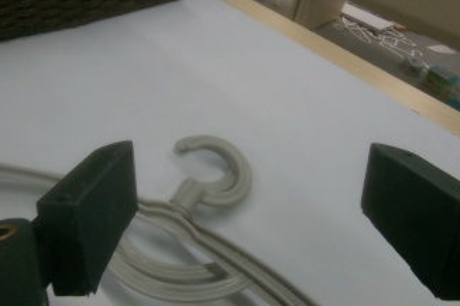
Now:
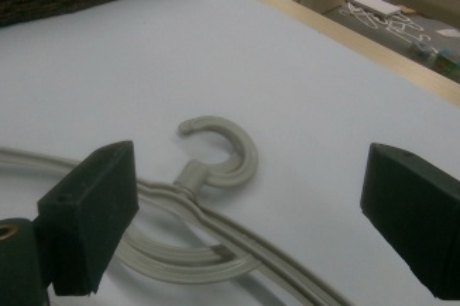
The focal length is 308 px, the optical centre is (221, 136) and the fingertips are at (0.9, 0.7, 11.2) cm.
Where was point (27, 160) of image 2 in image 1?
[27, 176]
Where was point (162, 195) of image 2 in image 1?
[159, 213]
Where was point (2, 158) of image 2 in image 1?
[2, 174]
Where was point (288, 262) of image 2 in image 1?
[279, 281]
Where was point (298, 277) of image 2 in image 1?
[288, 296]
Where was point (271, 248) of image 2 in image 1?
[263, 267]
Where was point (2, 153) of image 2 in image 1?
[2, 168]
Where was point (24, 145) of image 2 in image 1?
[24, 161]
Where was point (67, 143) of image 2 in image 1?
[65, 159]
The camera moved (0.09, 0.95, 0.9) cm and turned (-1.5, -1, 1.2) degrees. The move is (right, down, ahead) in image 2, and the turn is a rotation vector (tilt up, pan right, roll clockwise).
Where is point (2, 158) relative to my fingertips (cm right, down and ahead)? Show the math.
Same point in image 1: (2, 174)
Lens distortion: small
Corrected for the turn = (2, 174) rotated by (1.5, 1, -1.2) degrees = (11, 170)
Shift in y = 170 - 158 = 12 px
Pixels from centre = 170 - 136 = 34 px
Depth = (focal length * move down - pixels from centre * move ahead) / shift = (308 * 0.95 - 34 * 0.9) / 12 = (292.6 - 30.6) / 12 = 262 / 12 = 21.8 cm
Right of the camera: about -15.7 cm
Down from the camera: about 1.6 cm
From the fingertips = (right, down, depth) - fingertips = (-15.7, 1.6, 21.8) - (0.9, 0.7, 11.2) = (-16.6, 0.9, 10.6) cm
Between the fingers? no
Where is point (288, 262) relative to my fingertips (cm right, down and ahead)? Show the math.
Same point in image 1: (279, 281)
Lens distortion: small
Corrected for the turn = (279, 281) rotated by (1.5, 1, -1.2) degrees = (287, 270)
Shift in y = 270 - 262 = 8 px, too small to triangulate
Depth: about 19.3 cm
Right of the camera = (x - centre x) * depth / focal length = (288 - 221) * 19.3 / 308 = 4.2 cm
Down from the camera = (y - centre y) * depth / focal length = (262 - 136) * 19.3 / 308 = 7.9 cm
From the fingertips = (right, down, depth) - fingertips = (4.2, 7.9, 19.3) - (0.9, 0.7, 11.2) = (3.3, 7.2, 8.1) cm
Between the fingers? no
